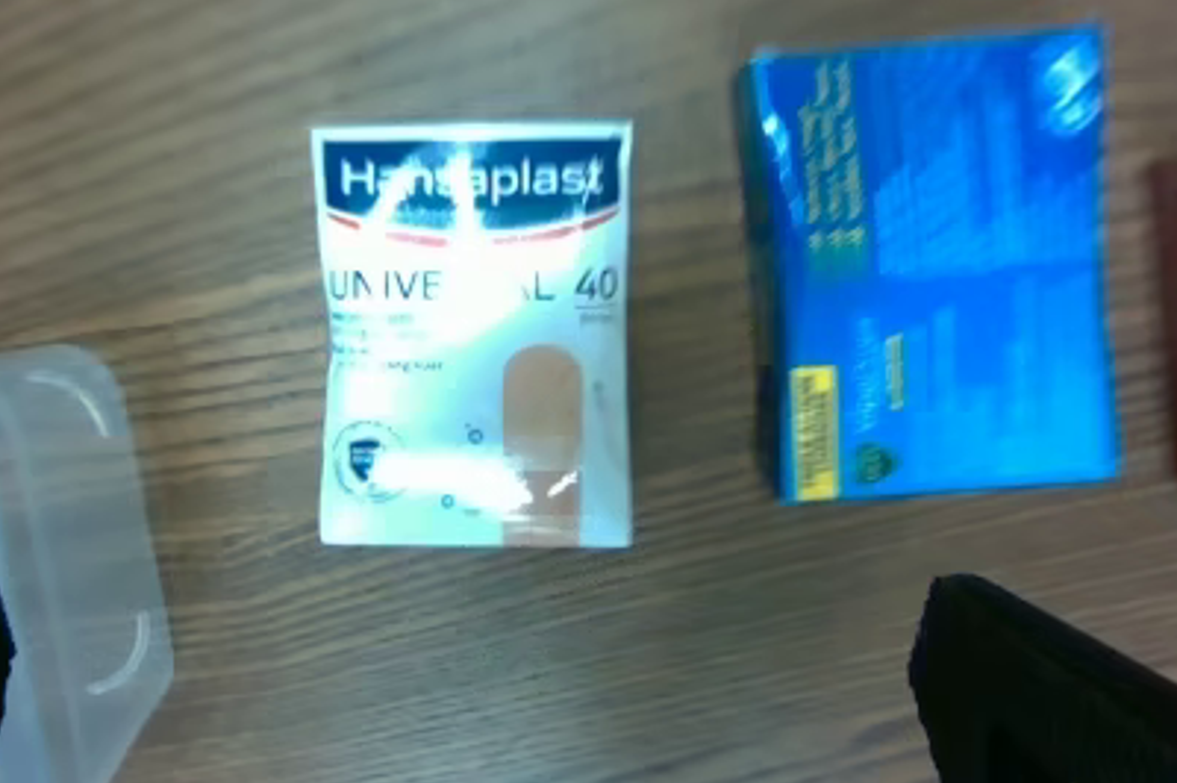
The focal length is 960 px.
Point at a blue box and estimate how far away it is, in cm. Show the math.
Pixel: (916, 145)
Opposite edges: (917, 44), (951, 490)
Span in pixels = sqrt((951 - 917)^2 + (490 - 44)^2) = 447 px
Physical span: about 11.0 cm
Distance = focal length * physical span / span in pixels = 960 * 11.0 / 447 = 23.6 cm
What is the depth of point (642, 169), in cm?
26.5
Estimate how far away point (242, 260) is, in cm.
27.7
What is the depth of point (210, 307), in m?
0.279
